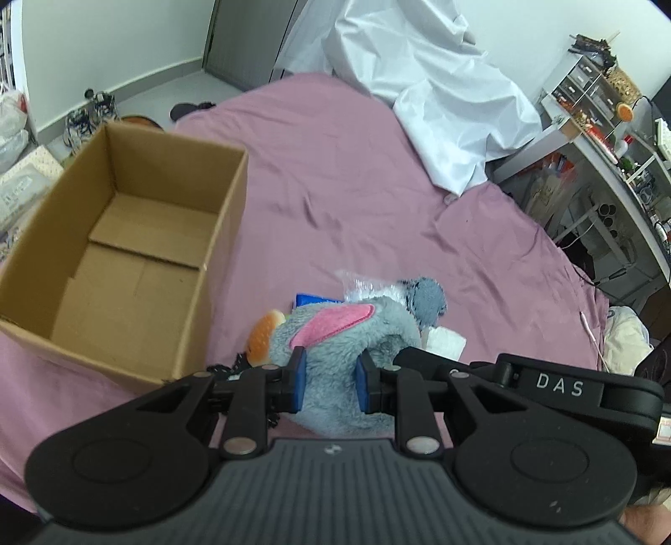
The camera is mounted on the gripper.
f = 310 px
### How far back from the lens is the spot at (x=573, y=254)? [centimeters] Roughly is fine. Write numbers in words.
eighty-five centimetres

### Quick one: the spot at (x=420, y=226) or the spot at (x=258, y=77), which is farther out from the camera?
the spot at (x=258, y=77)

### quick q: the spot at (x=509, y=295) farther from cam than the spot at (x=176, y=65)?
nope

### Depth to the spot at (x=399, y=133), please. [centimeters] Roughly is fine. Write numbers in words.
fifty-two centimetres

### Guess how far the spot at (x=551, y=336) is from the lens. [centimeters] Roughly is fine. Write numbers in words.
forty-one centimetres

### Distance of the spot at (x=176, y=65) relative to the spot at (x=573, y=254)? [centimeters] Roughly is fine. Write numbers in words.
one hundred eighty-five centimetres

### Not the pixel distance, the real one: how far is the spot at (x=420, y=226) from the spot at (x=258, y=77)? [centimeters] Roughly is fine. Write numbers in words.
one hundred twenty-two centimetres

